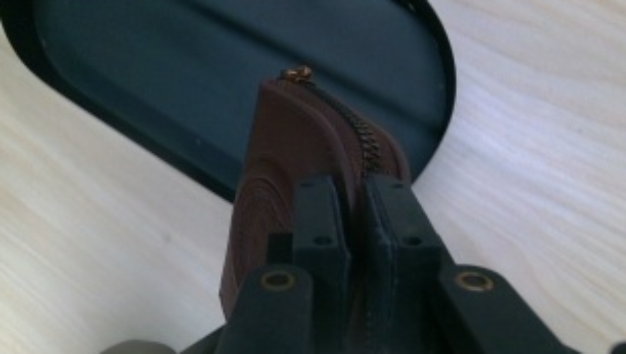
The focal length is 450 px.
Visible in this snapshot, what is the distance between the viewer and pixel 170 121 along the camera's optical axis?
0.283m

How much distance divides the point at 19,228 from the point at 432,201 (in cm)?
27.7

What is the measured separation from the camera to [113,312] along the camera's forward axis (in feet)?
0.961

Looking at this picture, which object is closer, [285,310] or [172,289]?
[285,310]

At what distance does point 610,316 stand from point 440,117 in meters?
0.144

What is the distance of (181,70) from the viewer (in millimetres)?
281

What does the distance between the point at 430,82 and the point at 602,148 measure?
0.099 m

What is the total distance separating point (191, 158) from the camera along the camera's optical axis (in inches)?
11.04

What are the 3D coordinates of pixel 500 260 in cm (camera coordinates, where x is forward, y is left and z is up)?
(25.3, -10.7, -4.8)

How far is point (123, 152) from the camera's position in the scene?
0.949ft

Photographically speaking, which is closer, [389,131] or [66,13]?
[389,131]

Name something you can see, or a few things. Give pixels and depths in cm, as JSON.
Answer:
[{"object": "pouch", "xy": [285, 174], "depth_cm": 15.7}]

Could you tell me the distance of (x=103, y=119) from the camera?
11.45 inches

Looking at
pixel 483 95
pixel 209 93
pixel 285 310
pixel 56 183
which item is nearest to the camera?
pixel 285 310

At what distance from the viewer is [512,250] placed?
0.252 meters

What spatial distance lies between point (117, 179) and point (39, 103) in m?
0.077

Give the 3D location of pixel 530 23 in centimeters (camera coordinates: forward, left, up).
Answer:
(24.8, -12.1, 8.5)

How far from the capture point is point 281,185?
0.520 ft
